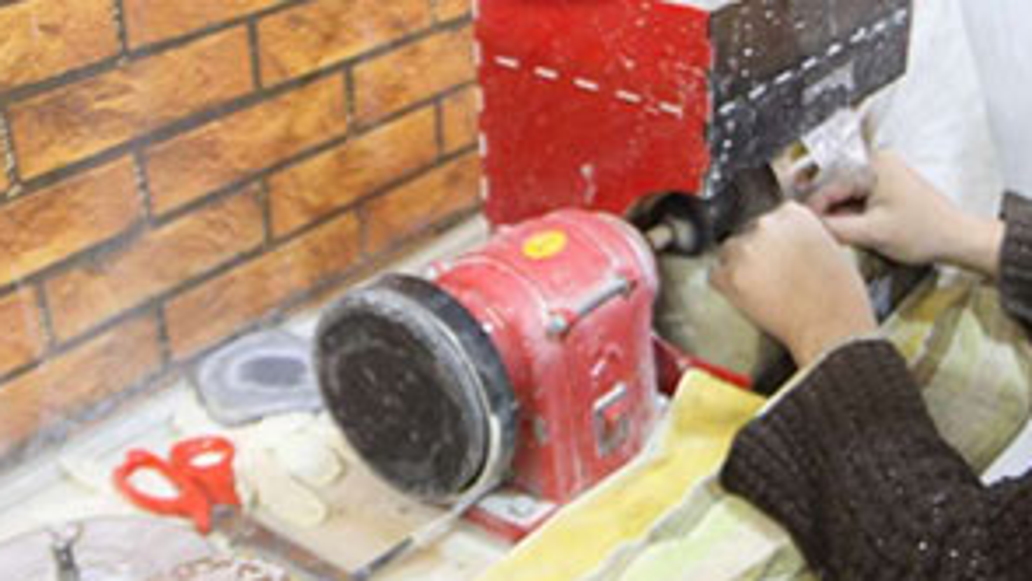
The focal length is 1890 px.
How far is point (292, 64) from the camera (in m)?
1.501
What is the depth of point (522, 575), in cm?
123.9
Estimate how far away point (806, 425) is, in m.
1.291
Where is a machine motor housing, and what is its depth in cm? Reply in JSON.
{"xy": [502, 369], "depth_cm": 125.5}
